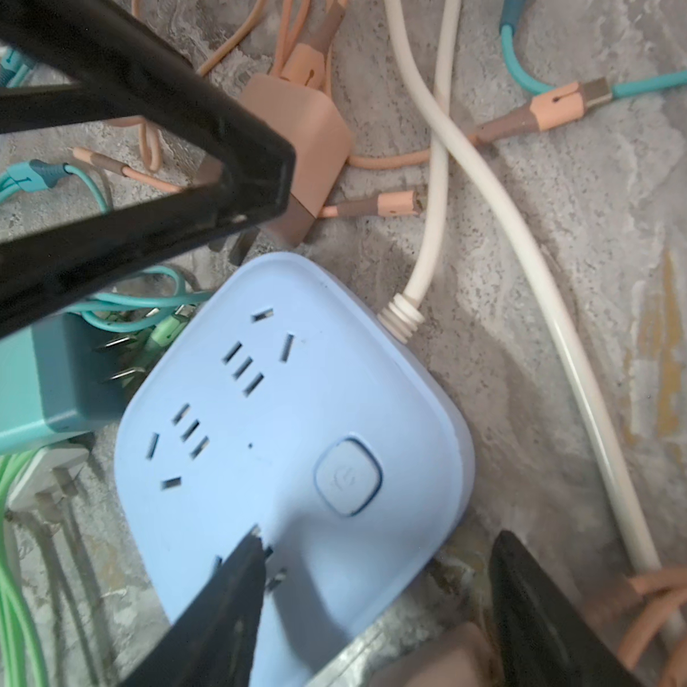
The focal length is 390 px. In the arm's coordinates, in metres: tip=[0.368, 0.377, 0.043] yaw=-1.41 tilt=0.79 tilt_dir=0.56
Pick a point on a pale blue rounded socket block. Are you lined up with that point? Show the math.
Pale blue rounded socket block: pixel (292, 427)
Going straight down, the gripper lands at: (369, 554)
Gap right in the image ≈ -0.021 m
Gap up in the image ≈ 0.028 m
Image right, in the arm's axes = (cos(yaw), sin(yaw)) = (cos(-1.41), sin(-1.41)) = (0.160, -0.987)
Image up, in the arm's axes = (-sin(yaw), cos(yaw)) = (0.987, 0.160)
Move = gap right * image right + gap up * image up = -0.021 * (0.160, -0.987) + 0.028 * (0.987, 0.160) = (0.024, 0.025) m
New position = tip + move = (0.368, 0.377) + (0.024, 0.025) = (0.392, 0.402) m
Distance to move = sqrt(0.024^2 + 0.025^2) = 0.035 m
Lined up (within 0.02 m)? 0.035 >= 0.02, so no
